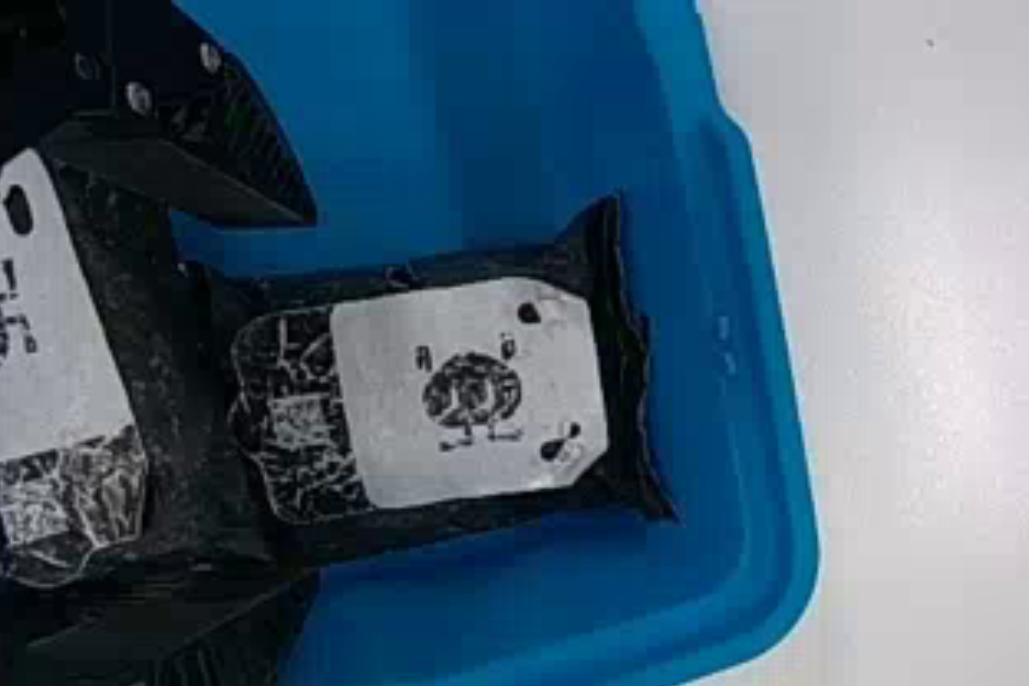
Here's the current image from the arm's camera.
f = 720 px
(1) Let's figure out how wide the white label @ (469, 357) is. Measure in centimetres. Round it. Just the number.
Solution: 7
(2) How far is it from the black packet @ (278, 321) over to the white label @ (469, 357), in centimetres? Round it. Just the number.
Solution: 5
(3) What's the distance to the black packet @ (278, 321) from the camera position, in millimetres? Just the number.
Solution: 180
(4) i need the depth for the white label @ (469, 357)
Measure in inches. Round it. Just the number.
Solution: 7
